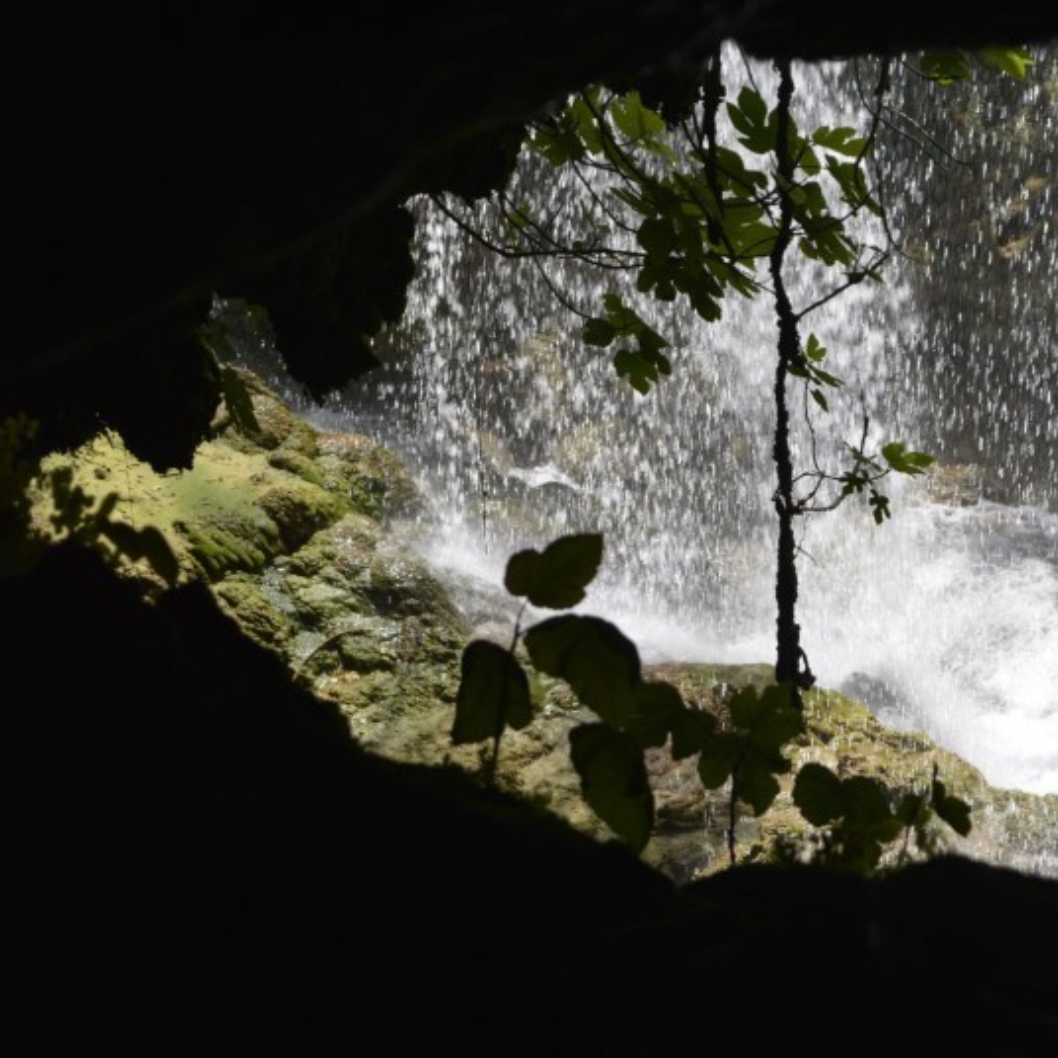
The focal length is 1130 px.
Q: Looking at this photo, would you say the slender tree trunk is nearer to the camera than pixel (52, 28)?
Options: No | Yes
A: No
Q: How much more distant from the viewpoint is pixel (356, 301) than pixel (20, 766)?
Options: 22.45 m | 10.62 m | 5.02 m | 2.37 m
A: 2.37 m
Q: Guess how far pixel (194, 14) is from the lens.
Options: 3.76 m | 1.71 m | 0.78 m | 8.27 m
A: 1.71 m
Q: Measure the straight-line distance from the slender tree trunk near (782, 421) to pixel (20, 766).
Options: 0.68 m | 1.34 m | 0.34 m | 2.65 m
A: 2.65 m
